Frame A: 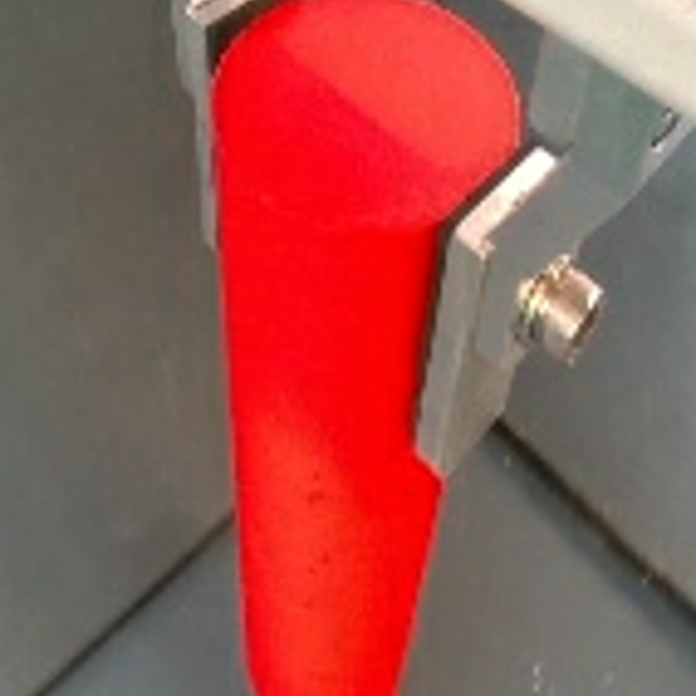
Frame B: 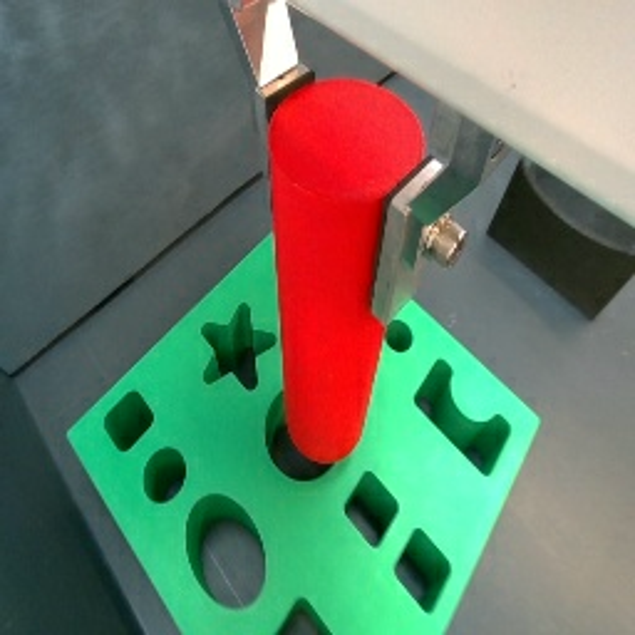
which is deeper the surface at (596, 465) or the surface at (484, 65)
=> the surface at (596, 465)
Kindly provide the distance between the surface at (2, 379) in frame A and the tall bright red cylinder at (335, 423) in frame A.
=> 150 millimeters
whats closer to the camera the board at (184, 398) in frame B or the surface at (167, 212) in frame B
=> the board at (184, 398) in frame B
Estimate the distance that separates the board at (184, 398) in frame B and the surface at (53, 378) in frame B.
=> 140 millimeters
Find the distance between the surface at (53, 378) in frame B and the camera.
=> 321 millimeters
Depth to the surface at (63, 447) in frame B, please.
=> 298 millimeters
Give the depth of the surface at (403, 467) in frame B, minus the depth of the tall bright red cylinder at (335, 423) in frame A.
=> 114 millimeters
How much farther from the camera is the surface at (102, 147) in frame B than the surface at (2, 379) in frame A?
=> 97 millimeters
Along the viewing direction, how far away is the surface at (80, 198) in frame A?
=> 259 millimeters
